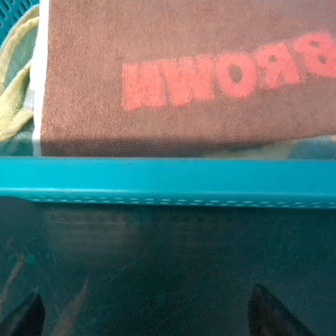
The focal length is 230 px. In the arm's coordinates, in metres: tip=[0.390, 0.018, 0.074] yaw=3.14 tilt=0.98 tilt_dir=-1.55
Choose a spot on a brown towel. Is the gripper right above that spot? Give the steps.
Brown towel: at (212, 69)
Going straight down, the gripper lands at: (137, 308)
Gap right in the picture ≈ 0.056 m
Gap up in the picture ≈ 0.135 m
Picture right, in the arm's axes = (cos(yaw), sin(yaw)) = (cos(3.14), sin(3.14)) = (-1.000, 0.002)
Picture up, in the arm's axes = (-sin(yaw), cos(yaw)) = (-0.002, -1.000)
Move = gap right · picture right + gap up · picture up = 0.056 · (-1.000, 0.002) + 0.135 · (-0.002, -1.000) = (-0.056, -0.135) m
Target = tip + move = (0.390, 0.018) + (-0.056, -0.135) = (0.334, -0.117) m
Distance to move = √((-0.056)² + (-0.135)²) = 0.146 m
Lined up (within 0.02 m)? 0.146 ≥ 0.02, so no
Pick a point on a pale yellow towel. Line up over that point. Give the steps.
Pale yellow towel: at (7, 104)
Going straight down, the gripper lands at: (137, 308)
Gap right in the picture ≈ -0.080 m
Gap up in the picture ≈ 0.108 m
Picture right, in the arm's axes = (cos(yaw), sin(yaw)) = (cos(3.14), sin(3.14)) = (-1.000, 0.002)
Picture up, in the arm's axes = (-sin(yaw), cos(yaw)) = (-0.002, -1.000)
Move = gap right · picture right + gap up · picture up = -0.080 · (-1.000, 0.002) + 0.108 · (-0.002, -1.000) = (0.080, -0.108) m
Target = tip + move = (0.390, 0.018) + (0.080, -0.108) = (0.470, -0.090) m
Distance to move = √(0.080² + (-0.108)²) = 0.134 m
Lined up before the move (within 0.02 m)? 0.134 ≥ 0.02, so no
